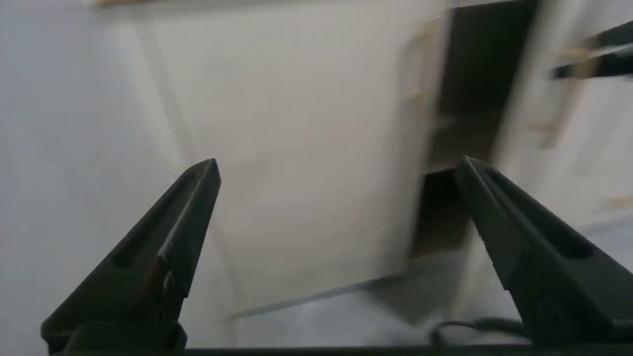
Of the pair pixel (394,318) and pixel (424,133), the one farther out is pixel (394,318).
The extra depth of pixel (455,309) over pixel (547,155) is 0.21 m.
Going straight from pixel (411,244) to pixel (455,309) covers 0.22 m.
